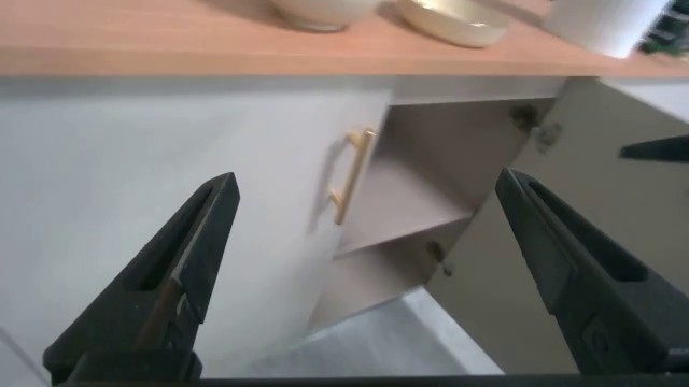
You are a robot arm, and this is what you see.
Prompt: Kindly provide the distance between the dish at pixel 452,19 and pixel 194,81.
Response: It comes to 286 mm.

Prompt: distance from camera to the dish at pixel 452,19?
Response: Estimated at 377 mm.

Prompt: How far back from the lens is pixel 90,117?
Response: Estimated at 215 mm.

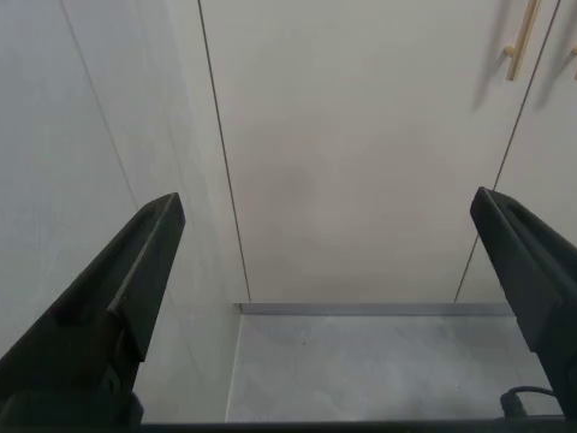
Prompt: Kindly provide the distance between pixel 376,333 and the grey floor at pixel 373,361.
Response: It comes to 63 mm.

Prompt: distance from camera to the grey floor at pixel 373,361?
Response: Estimated at 762 mm.

Prompt: How far back from the lens is pixel 360,150?
Response: Estimated at 540 mm.

